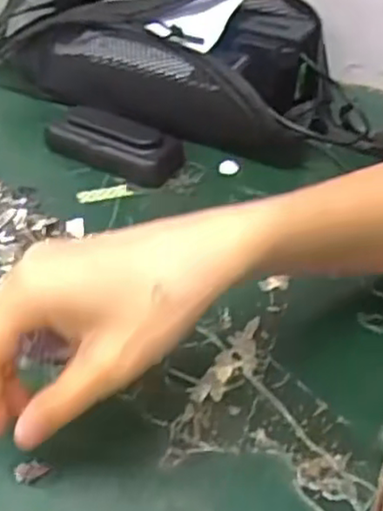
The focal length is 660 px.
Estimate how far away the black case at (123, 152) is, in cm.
50.3
